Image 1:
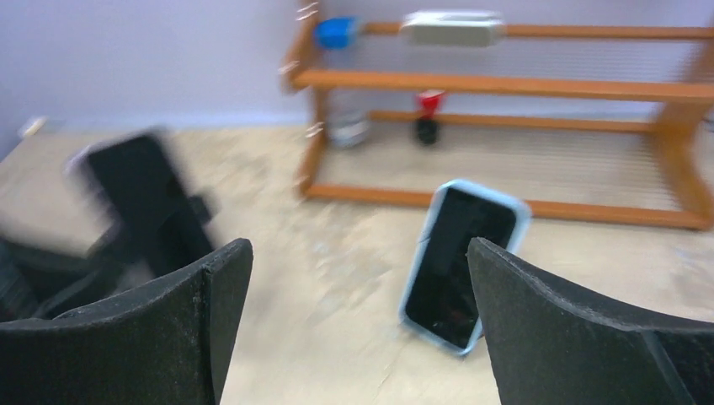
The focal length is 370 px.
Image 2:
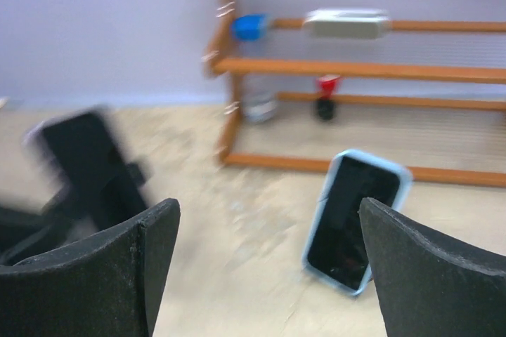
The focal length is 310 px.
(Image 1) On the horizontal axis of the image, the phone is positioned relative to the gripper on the right.
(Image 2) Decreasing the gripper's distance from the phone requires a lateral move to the right.
